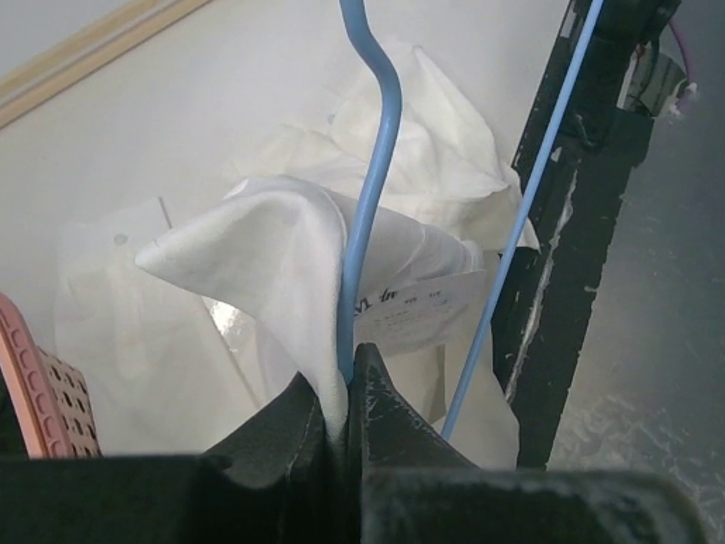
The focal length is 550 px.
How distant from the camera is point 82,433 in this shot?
384 mm

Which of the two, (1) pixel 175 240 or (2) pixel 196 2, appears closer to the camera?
(1) pixel 175 240

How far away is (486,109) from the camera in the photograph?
0.58 metres

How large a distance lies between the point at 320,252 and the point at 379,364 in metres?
0.03

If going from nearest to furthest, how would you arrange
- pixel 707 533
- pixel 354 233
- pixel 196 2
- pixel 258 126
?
pixel 354 233
pixel 707 533
pixel 258 126
pixel 196 2

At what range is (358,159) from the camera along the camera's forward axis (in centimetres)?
52.1

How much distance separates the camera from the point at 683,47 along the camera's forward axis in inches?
23.34

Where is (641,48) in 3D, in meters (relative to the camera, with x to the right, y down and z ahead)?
(0.306, -0.245, 0.584)

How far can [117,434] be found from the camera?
0.47 metres

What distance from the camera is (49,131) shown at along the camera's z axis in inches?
23.18

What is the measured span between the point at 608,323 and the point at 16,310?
0.46 m

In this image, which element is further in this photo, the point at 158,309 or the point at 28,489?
the point at 158,309

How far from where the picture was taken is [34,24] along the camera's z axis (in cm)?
64.4

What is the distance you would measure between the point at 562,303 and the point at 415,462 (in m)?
0.46

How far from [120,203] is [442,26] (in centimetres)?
40.6

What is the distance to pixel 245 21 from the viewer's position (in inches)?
25.04

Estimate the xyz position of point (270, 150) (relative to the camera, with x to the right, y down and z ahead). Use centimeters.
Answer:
(-9.5, -12.7, 57.0)

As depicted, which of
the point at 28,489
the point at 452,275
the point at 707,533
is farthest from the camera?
the point at 707,533

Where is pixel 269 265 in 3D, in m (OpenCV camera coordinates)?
(-0.019, -0.001, 0.115)

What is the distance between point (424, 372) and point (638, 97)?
0.39 m

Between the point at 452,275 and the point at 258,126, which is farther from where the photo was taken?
the point at 258,126

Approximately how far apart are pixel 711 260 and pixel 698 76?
0.22 meters

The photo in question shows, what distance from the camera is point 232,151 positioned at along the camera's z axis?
573mm
